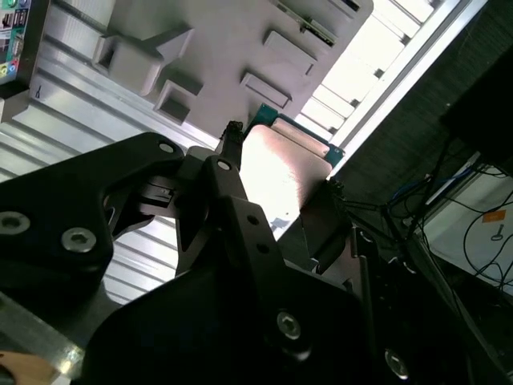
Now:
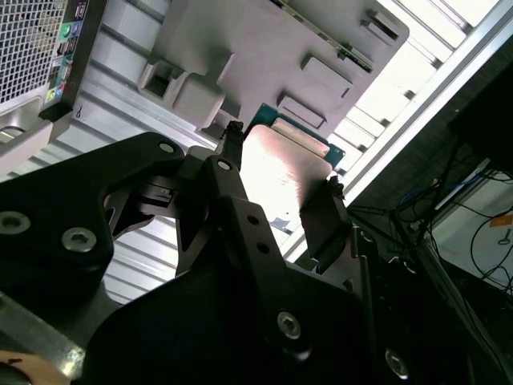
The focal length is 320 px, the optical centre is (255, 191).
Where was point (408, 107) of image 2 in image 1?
[377, 87]
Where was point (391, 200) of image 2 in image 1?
[383, 196]
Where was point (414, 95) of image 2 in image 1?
[382, 73]
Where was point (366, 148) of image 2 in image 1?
[336, 130]
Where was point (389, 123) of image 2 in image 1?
[358, 103]
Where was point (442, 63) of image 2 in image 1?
[409, 39]
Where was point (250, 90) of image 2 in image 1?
[212, 67]
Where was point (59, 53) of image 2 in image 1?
[6, 25]
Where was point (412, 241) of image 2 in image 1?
[403, 236]
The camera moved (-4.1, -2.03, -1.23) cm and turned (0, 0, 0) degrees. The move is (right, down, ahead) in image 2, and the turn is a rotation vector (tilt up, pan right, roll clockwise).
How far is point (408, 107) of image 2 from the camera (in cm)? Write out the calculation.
Match in image 1: (377, 87)
Lens distortion: small
With the camera's turn undone = (377, 87) rotated by (0, 0, 0) degrees = (377, 87)
Disparity in x = 377 - 408 = -31 px
Pixels from centre = 377 - 255 = 122 px
Depth = (focal length * move right - pixels from centre * move ahead) / disparity = (320 * (-4.1) - 122 * (-1.23)) / (-31) = (-1312 - (-150.06)) / (-31) = -1161.94 / (-31) = 37.5 cm
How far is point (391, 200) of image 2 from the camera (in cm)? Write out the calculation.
Match in image 1: (383, 196)
Lens distortion: small
With the camera's turn undone = (383, 196) rotated by (0, 0, 0) degrees = (383, 196)
Disparity in x = 383 - 391 = -8 px, too small to triangulate
Depth by eye: about 144.5 cm
